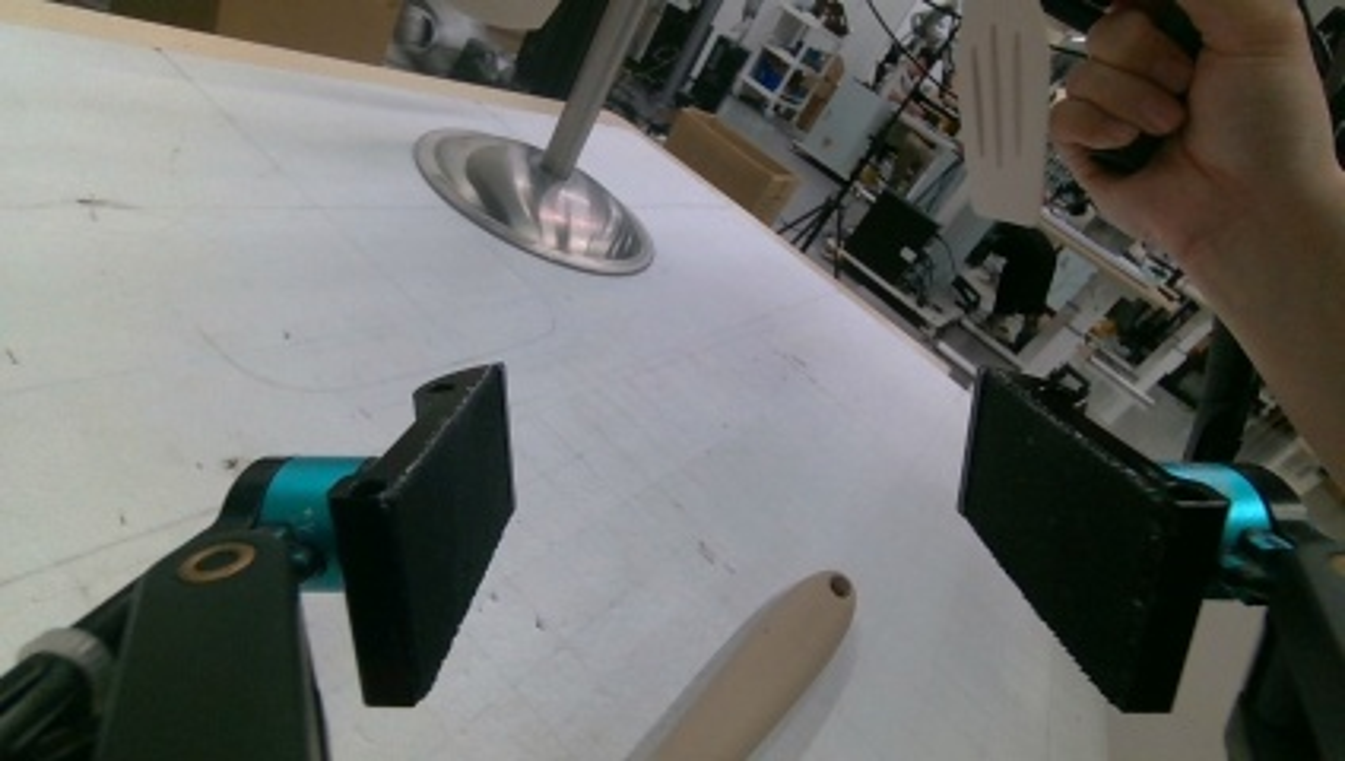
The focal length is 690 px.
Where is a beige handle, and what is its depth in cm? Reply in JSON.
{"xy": [791, 635], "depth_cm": 20.7}
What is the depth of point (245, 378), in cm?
19.8
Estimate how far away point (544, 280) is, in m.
0.34
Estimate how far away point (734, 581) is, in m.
0.24
